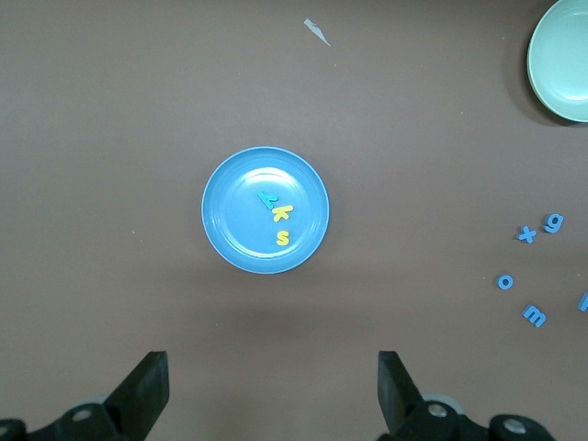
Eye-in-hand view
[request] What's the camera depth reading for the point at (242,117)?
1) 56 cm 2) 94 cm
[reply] 1)
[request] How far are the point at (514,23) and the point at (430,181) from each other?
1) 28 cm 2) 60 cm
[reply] 1)
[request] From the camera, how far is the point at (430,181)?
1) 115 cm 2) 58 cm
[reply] 2)
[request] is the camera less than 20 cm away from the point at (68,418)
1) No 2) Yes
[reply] 2)
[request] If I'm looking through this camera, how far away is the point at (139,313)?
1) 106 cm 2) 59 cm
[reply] 2)
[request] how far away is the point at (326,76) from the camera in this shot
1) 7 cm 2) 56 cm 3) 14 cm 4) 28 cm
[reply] 2)
